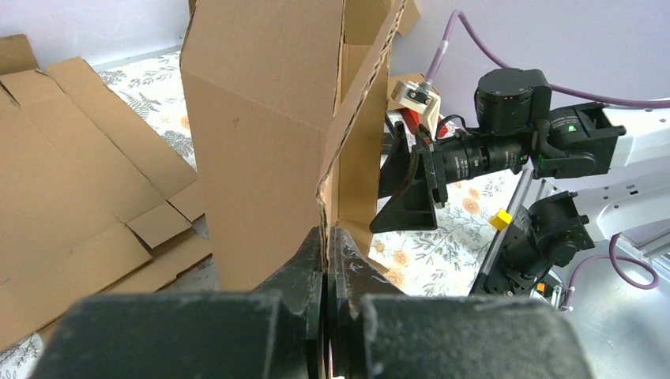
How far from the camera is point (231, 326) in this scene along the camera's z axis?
0.102 ft

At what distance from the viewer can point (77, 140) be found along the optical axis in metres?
0.467

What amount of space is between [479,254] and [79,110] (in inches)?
26.49

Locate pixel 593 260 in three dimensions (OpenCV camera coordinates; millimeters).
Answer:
(509, 134, 665)

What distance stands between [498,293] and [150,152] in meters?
0.568

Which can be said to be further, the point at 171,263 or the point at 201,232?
the point at 201,232

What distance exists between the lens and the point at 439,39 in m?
0.776

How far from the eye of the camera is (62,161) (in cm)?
44.1

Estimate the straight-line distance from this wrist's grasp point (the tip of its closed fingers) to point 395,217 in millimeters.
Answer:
260

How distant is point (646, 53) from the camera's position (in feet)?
1.960

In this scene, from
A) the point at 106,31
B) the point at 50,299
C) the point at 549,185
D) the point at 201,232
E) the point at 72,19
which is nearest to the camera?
the point at 50,299

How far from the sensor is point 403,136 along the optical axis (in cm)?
46.1

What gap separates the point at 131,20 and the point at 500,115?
63.3 cm

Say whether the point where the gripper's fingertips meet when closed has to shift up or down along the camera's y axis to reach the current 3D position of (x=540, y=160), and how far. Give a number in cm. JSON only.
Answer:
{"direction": "up", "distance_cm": 5.5}

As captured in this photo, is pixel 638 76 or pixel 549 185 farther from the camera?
pixel 549 185

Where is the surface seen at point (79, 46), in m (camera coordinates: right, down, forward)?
(-0.429, -0.244, 0.560)

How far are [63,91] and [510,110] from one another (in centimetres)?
62.2

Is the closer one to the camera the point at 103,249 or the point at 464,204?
the point at 103,249

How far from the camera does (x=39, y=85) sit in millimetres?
501

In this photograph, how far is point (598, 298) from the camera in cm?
60.2

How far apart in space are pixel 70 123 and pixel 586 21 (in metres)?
0.880

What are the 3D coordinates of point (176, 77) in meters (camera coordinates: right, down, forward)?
(-0.295, -0.213, 0.622)

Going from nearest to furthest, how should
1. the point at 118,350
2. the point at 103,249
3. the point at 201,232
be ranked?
the point at 118,350 → the point at 103,249 → the point at 201,232

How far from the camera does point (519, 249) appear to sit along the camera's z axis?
55.5 cm

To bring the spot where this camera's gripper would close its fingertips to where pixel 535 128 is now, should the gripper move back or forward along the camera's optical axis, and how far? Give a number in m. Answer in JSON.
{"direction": "forward", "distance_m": 0.224}

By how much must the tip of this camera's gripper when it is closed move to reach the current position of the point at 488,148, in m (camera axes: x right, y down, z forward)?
(0.178, -0.070, 0.241)

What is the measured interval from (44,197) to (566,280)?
0.808 meters
